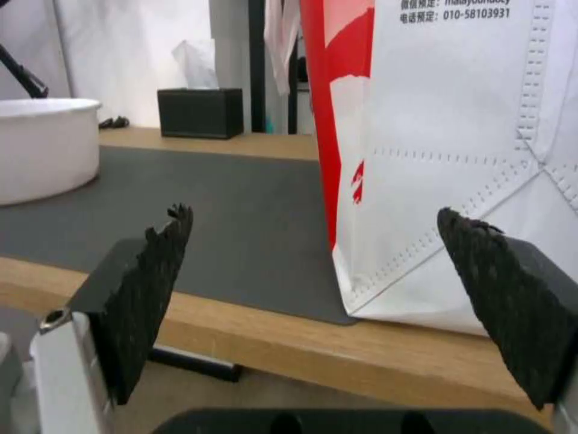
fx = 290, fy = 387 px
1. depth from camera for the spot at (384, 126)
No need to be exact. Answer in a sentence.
The spot at (384, 126) sits about 208 millimetres away.
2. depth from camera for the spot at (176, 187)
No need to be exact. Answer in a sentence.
The spot at (176, 187) sits about 495 millimetres away.
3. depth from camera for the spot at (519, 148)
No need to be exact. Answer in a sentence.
The spot at (519, 148) sits about 188 millimetres away.
